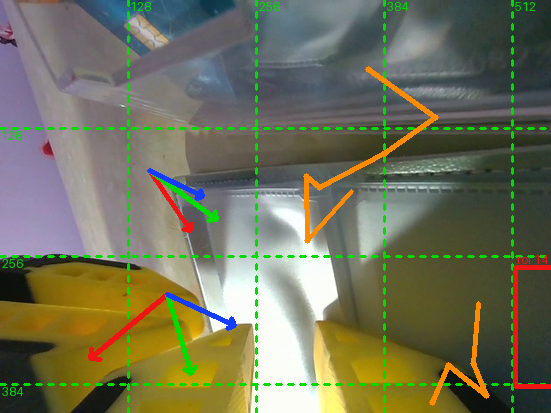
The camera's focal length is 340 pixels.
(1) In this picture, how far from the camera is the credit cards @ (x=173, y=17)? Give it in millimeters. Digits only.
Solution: 64
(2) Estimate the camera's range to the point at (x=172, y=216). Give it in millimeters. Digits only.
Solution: 180
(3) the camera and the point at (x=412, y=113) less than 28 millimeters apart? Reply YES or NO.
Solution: NO
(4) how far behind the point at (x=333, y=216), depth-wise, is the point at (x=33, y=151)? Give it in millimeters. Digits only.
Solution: 435
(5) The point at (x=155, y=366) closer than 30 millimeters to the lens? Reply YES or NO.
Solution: NO
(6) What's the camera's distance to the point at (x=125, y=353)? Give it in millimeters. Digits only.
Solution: 87
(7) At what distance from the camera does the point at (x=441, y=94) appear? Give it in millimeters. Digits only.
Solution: 59
